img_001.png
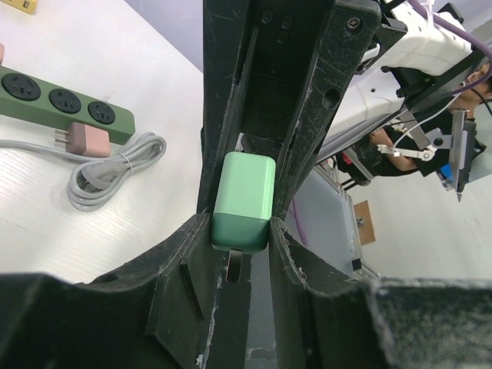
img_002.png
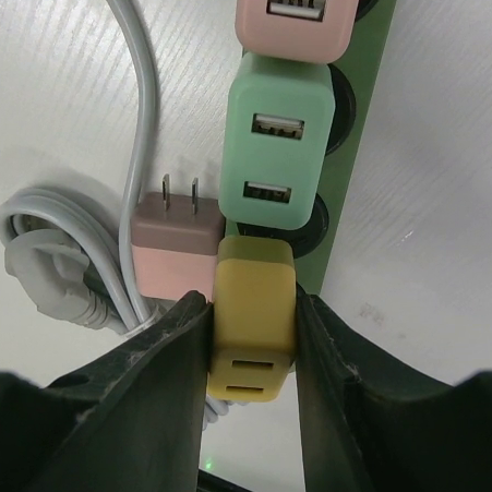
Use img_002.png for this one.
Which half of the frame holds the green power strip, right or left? right
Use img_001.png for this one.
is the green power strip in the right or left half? left
